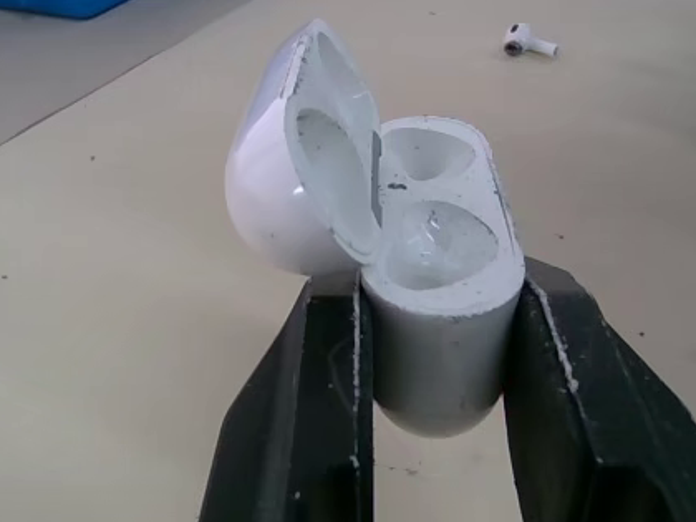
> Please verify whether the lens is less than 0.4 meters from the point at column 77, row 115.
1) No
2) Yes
2
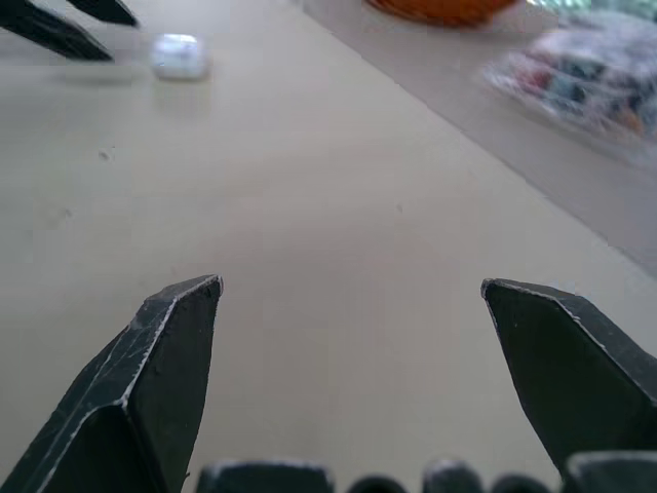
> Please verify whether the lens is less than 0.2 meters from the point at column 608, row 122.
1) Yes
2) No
2
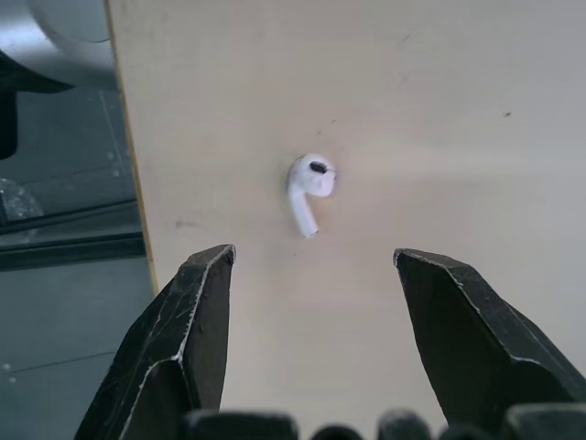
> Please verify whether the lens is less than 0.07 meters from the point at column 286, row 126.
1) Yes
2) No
2
